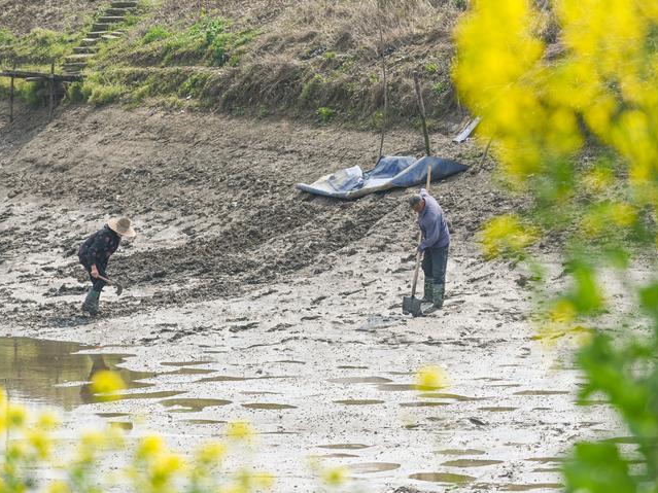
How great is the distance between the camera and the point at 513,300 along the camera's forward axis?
90.6 feet

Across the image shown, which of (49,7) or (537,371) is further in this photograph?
(49,7)

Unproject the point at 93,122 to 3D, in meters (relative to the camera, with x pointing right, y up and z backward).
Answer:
(-4.98, 2.61, -51.79)

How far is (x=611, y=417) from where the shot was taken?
17652 mm

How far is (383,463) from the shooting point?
16.4 metres

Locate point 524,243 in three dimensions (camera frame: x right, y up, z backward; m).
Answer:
(0.51, 0.01, -6.33)

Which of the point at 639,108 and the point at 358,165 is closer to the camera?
the point at 639,108

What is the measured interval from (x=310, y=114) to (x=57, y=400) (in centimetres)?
2265

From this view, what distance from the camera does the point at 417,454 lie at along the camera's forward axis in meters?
16.7

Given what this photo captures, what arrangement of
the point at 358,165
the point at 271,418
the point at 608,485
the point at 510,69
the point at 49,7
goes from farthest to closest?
the point at 49,7 > the point at 358,165 > the point at 271,418 > the point at 510,69 > the point at 608,485

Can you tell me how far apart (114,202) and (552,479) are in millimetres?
28835

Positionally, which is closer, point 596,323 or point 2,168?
point 596,323

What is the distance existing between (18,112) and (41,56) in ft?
19.4

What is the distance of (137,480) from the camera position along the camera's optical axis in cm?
648

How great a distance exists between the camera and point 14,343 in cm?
2907

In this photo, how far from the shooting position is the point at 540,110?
19.1ft

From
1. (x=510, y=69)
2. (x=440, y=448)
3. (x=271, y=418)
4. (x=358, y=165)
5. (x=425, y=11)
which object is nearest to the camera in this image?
(x=510, y=69)

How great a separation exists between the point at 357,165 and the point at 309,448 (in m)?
22.3

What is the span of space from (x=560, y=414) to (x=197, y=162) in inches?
1046

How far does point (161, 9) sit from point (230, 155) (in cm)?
2050

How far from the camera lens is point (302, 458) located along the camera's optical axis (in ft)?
55.5

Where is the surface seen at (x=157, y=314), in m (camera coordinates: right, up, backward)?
(-2.17, -0.86, -30.90)

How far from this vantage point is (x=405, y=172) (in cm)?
3659
